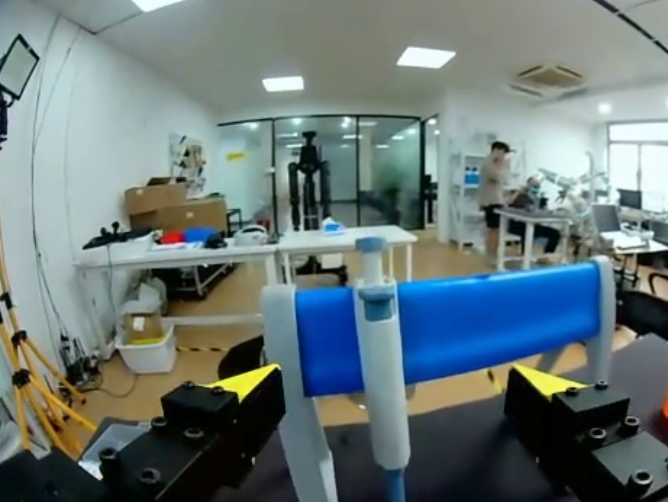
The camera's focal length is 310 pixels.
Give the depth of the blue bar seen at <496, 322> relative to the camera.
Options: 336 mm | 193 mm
193 mm
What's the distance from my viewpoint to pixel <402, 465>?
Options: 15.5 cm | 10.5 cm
15.5 cm
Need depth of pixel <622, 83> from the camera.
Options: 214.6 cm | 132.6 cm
214.6 cm
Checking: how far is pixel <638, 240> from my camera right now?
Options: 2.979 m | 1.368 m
1.368 m
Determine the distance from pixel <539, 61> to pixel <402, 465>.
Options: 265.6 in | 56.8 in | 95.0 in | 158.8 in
158.8 in
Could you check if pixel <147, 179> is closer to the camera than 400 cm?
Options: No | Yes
Yes
